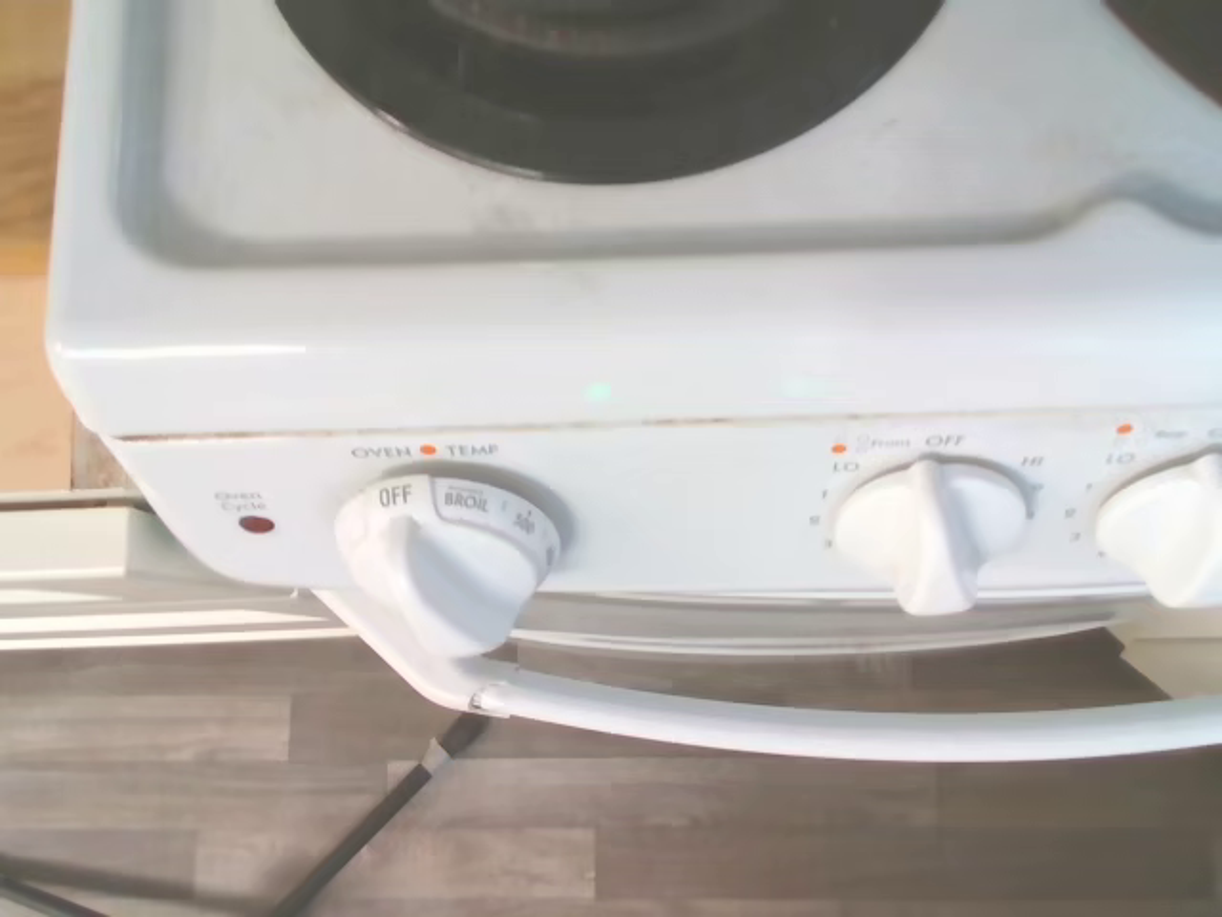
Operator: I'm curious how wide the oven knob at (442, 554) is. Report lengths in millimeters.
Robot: 55 mm.
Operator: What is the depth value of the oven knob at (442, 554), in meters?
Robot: 0.295 m.
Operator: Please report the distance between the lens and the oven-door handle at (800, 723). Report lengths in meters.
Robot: 0.389 m.
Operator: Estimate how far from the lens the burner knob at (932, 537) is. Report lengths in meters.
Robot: 0.287 m.
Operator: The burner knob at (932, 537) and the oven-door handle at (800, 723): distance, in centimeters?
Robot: 12.4 cm.
